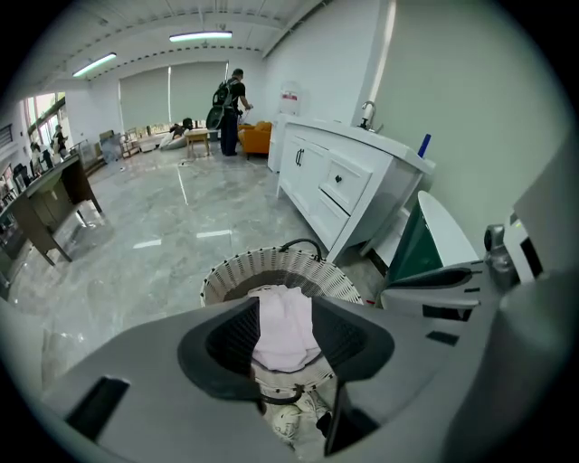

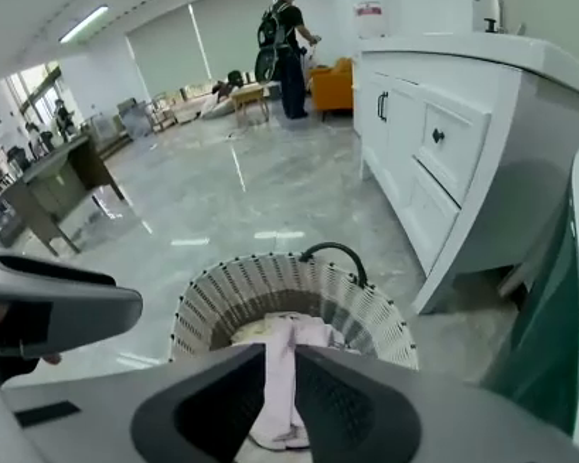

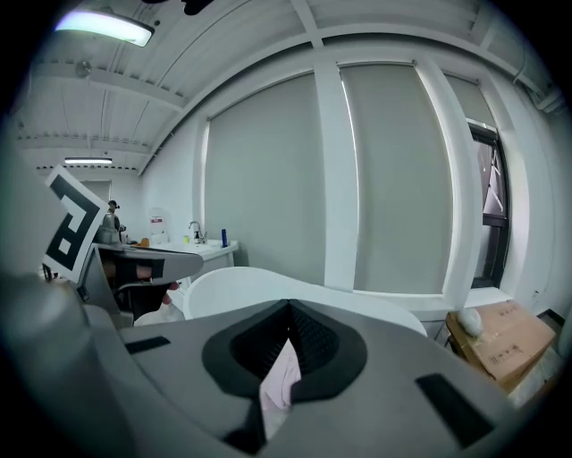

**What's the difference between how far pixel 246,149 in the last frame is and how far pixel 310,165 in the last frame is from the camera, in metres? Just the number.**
0.25

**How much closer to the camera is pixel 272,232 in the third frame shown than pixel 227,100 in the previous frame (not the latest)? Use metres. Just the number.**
3.00

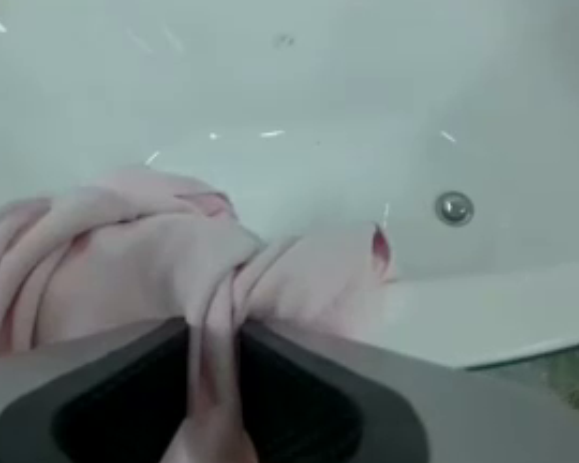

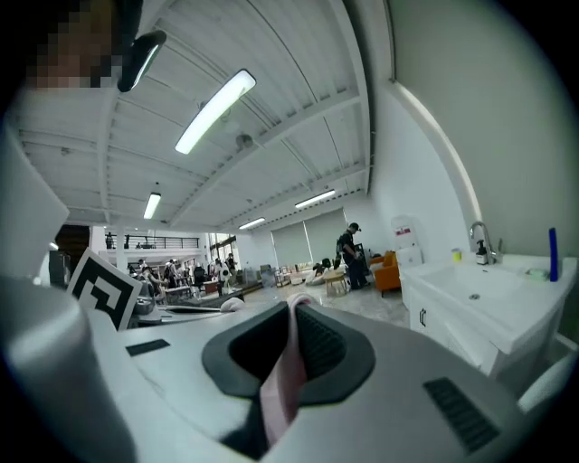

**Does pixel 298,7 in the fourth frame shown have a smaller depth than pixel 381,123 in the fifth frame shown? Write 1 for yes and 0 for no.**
1

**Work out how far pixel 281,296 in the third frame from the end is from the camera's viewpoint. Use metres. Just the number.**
0.99

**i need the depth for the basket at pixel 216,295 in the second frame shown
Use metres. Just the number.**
0.47

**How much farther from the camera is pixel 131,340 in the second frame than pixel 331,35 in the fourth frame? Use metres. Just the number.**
0.20

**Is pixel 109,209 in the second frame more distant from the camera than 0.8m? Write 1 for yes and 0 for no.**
1

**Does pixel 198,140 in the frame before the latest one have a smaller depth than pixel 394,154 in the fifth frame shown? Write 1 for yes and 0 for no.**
1

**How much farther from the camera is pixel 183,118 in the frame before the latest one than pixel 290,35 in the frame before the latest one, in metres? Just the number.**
0.14

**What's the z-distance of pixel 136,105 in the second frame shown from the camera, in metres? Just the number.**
4.12

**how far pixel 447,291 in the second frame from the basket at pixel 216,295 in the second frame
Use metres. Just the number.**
0.85

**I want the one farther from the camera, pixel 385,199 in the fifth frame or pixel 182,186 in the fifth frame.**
pixel 385,199 in the fifth frame

